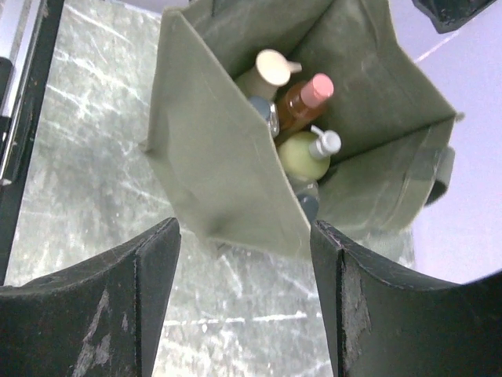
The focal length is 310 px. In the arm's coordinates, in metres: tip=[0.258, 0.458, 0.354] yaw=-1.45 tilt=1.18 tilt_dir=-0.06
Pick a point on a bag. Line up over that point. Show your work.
Bag: pixel (212, 153)
Going straight down, the gripper lands at: (164, 253)
Gap right in the image ≈ 0.012 m
Gap up in the image ≈ 0.081 m
Image right, in the arm's axes = (cos(yaw), sin(yaw)) = (cos(-1.45), sin(-1.45)) = (0.121, -0.993)
Image up, in the arm's axes = (-sin(yaw), cos(yaw)) = (0.993, 0.121)
Move = gap right · image right + gap up · image up = 0.012 · (0.121, -0.993) + 0.081 · (0.993, 0.121) = (0.082, -0.002) m
New position = tip + move = (0.258, 0.458) + (0.082, -0.002) = (0.340, 0.456) m
Distance to move = √(0.082² + (-0.002)²) = 0.082 m
Lined up before the move (within 0.02 m)? 0.082 ≥ 0.02, so no
